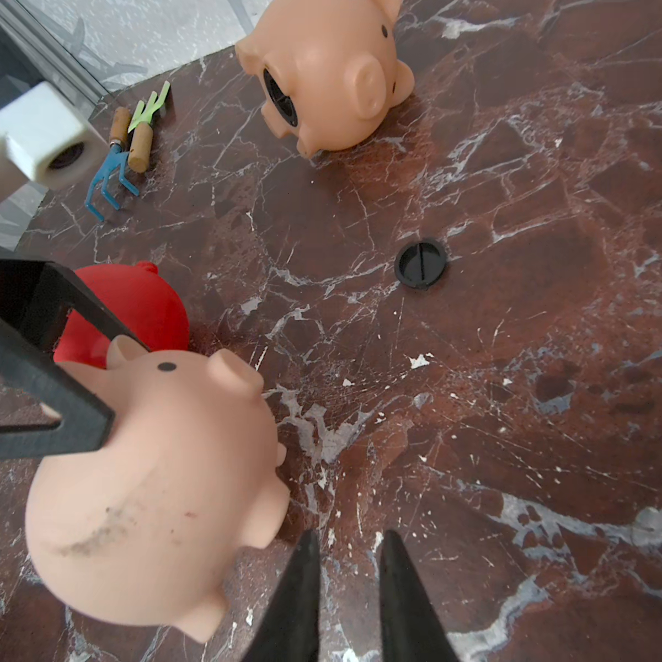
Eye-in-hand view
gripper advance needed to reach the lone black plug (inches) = 7.4
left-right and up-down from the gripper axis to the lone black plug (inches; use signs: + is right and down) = 2.0, -0.5
